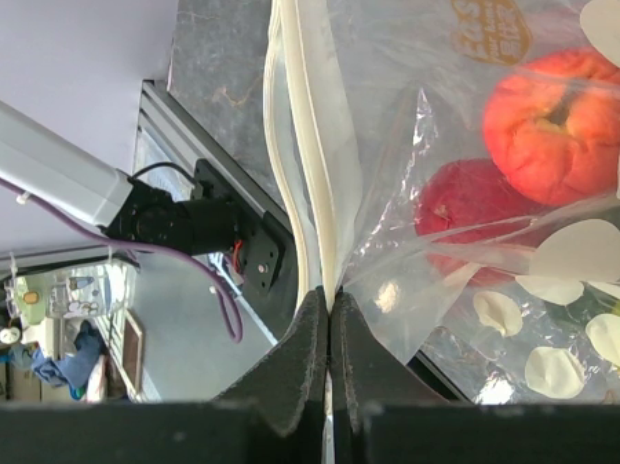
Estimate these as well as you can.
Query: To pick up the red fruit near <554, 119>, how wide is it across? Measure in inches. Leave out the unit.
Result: 2.4
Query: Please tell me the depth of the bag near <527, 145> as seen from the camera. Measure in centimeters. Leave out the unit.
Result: 22.6
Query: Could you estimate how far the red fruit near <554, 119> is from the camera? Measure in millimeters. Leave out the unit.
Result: 221
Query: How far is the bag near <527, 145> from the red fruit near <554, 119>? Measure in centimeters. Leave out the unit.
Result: 1.5
